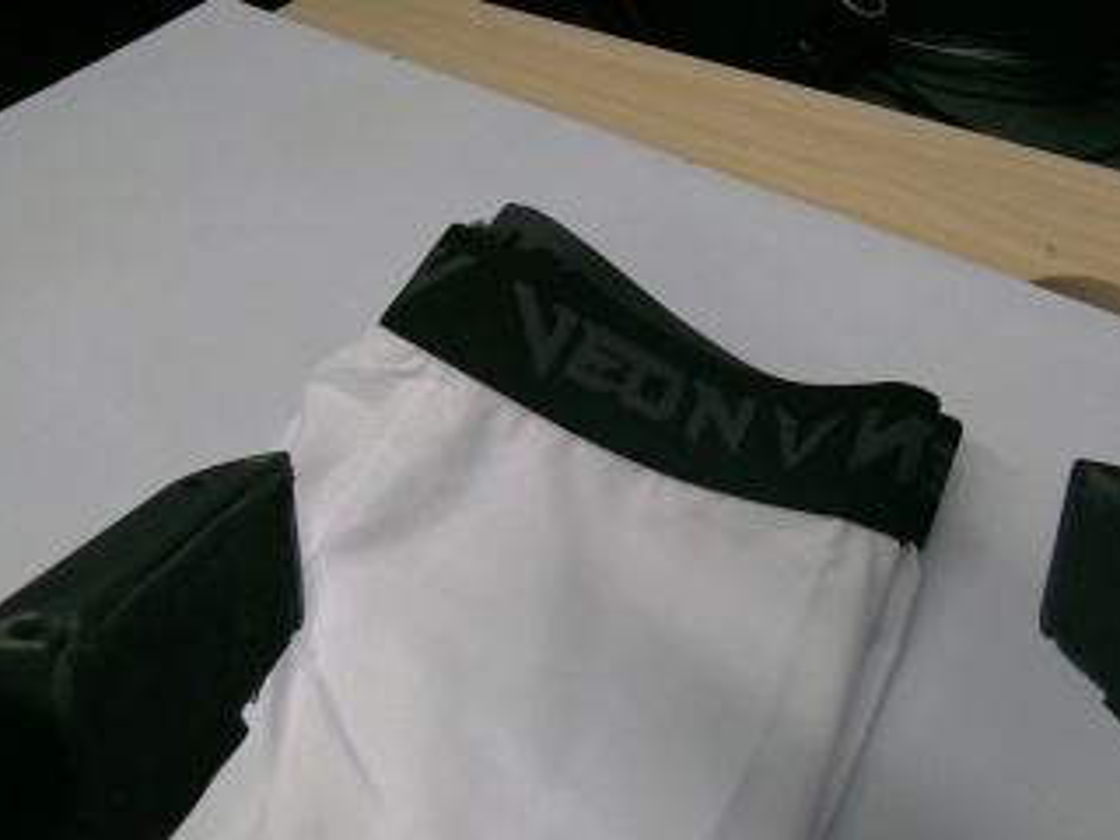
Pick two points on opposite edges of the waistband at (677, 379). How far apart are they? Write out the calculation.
Real size: about 14.7 cm
Opposite edges: (423, 262), (938, 499)
Apparent size = sqrt((938 - 423)^2 + (499 - 262)^2) = 567 px
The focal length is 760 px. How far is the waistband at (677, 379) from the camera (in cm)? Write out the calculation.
Distance = focal length * real size / apparent size = 760 * 14.7 / 567 = 19.7 cm
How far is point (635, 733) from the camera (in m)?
0.167
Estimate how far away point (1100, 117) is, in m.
1.328
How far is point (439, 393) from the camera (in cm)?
19.9
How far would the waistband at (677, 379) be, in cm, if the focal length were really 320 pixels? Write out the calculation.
Distance = focal length * real size / apparent size = 320 * 14.7 / 567 = 8.3 cm
